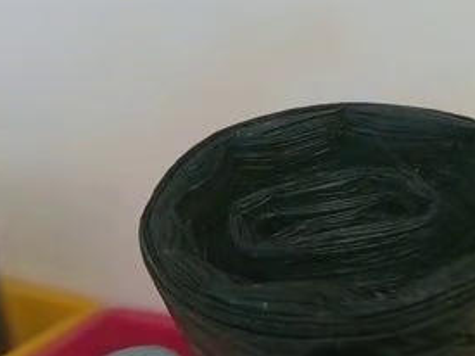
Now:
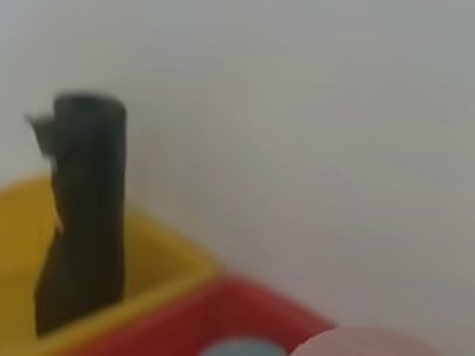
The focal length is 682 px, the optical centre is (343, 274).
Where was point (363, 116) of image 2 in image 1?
[189, 132]
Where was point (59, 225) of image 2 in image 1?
out of view
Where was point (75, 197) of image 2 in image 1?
out of view
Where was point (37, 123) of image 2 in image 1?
out of view
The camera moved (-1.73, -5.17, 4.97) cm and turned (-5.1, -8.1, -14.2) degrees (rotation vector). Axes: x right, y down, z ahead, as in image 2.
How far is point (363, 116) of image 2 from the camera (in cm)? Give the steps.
In image 1: (189, 132)
Lens distortion: small
With the camera's turn undone = (189, 132) rotated by (5.1, 8.1, 14.2) degrees = (331, 49)
Disparity in y = 49 - 116 = -67 px
Pixels from centre = 49 - 274 = -225 px
Depth = (focal length * move down - pixels from centre * move ahead) / disparity = (682 * (-5.17) - (-225) * 4.97) / (-67) = (-3525.94 - (-1118.25)) / (-67) = -2407.69 / (-67) = 35.9 cm
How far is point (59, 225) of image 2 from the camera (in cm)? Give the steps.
In image 1: out of view, so can't triangulate
Depth by eye ≈ 40.7 cm
